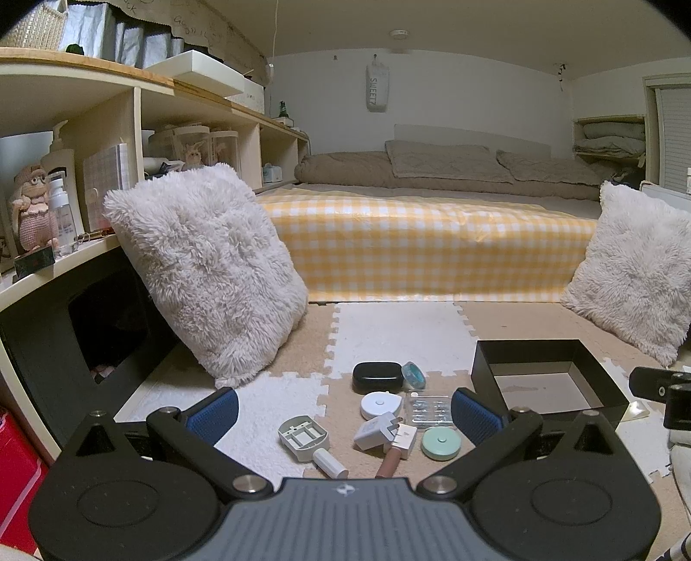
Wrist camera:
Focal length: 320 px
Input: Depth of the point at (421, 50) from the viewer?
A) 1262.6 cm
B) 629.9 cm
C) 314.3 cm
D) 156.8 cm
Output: D
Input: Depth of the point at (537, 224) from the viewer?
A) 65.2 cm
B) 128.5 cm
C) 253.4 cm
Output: A
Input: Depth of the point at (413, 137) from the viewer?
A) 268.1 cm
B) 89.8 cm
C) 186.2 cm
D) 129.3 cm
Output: C
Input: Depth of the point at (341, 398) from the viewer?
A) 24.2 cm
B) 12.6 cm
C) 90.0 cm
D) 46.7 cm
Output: D
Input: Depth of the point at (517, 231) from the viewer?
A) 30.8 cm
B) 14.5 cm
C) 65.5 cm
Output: C
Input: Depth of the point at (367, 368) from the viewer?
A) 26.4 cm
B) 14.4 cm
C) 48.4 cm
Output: C
